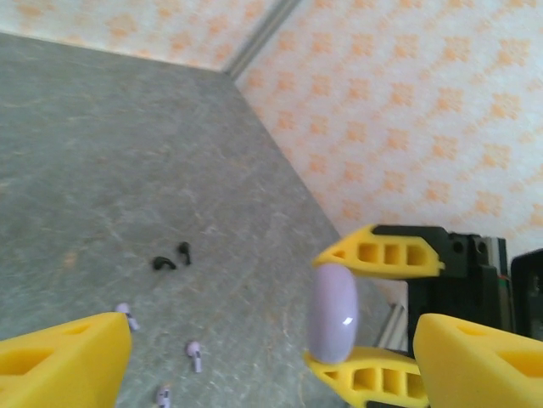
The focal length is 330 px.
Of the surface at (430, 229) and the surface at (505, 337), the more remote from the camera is the surface at (430, 229).
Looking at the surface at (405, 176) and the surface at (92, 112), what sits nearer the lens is the surface at (92, 112).
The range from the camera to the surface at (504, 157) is 637 millimeters.
